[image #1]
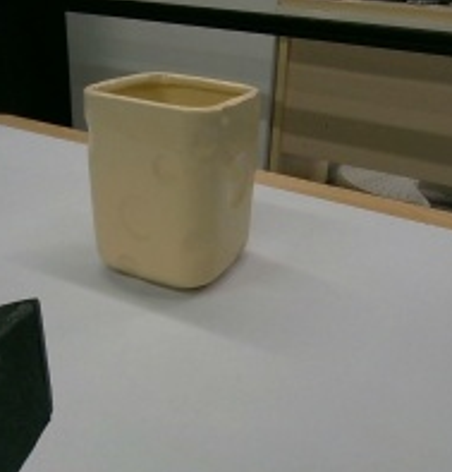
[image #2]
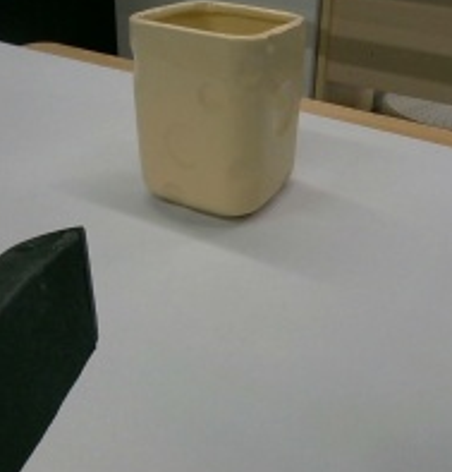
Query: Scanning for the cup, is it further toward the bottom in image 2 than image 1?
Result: no
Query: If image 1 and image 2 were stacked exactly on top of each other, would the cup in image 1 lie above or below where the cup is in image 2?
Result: below
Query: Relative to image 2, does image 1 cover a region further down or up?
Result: up
